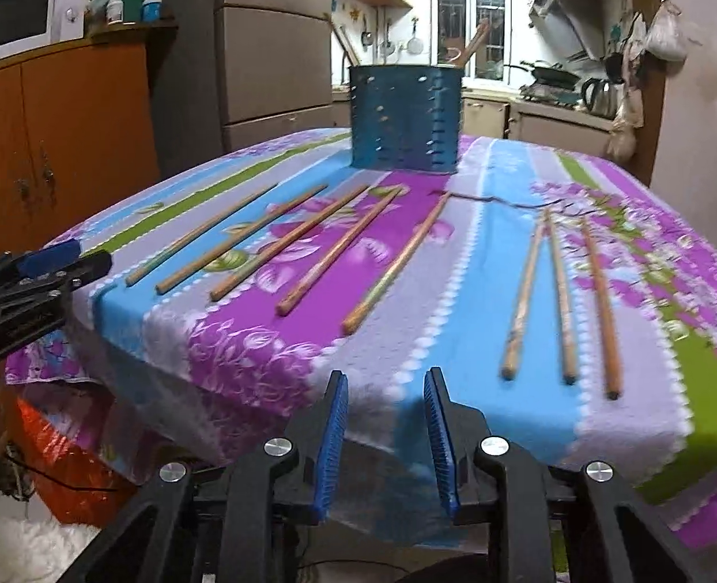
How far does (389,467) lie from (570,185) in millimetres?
415

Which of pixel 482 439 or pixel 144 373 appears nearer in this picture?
pixel 482 439

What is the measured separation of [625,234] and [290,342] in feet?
1.028

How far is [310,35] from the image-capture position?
101.0 cm

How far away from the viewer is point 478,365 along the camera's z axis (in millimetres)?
151

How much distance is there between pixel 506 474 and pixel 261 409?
0.440 ft

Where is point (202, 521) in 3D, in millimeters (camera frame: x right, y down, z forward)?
(-38, 54, 65)

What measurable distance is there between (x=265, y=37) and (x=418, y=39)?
2.735 meters

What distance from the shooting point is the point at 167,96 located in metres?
0.891

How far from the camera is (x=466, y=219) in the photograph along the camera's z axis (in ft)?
0.971

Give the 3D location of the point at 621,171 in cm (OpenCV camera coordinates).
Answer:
(52.4, -24.2, 54.0)

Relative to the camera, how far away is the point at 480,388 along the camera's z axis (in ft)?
0.455

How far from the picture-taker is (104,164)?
29.21 inches

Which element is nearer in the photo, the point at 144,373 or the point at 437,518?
the point at 437,518

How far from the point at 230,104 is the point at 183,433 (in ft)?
2.940

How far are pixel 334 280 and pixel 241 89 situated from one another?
0.897 metres

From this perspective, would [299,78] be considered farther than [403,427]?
Yes

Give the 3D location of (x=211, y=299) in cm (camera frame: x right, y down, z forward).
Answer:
(-9.0, 0.5, 20.4)

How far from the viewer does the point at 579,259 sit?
0.756 ft

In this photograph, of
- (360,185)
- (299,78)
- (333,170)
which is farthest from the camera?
(299,78)

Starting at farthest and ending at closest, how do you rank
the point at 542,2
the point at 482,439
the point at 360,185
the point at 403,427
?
the point at 542,2
the point at 360,185
the point at 403,427
the point at 482,439

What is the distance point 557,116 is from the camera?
1285mm

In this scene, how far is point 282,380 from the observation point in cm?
15.8
